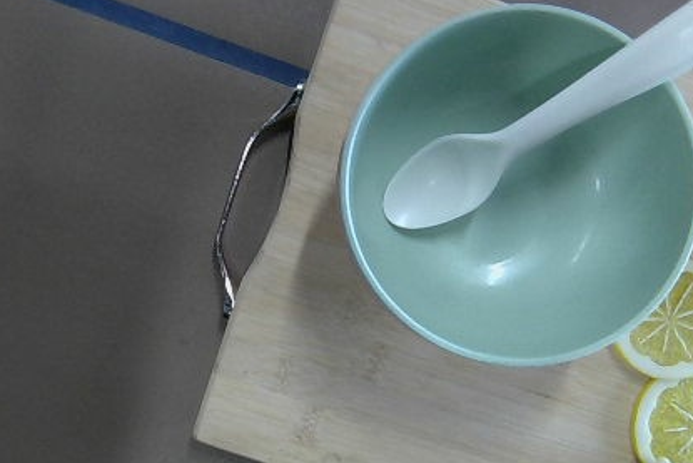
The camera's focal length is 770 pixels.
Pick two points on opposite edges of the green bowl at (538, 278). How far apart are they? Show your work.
True size ≈ 13.5 cm
Edges: (397, 58), (645, 315)
Size in pixels = √((645 − 397)² + (315 − 58)²) = 357 px
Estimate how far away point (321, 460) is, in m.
0.37
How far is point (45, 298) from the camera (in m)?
0.37
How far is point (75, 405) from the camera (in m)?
0.37
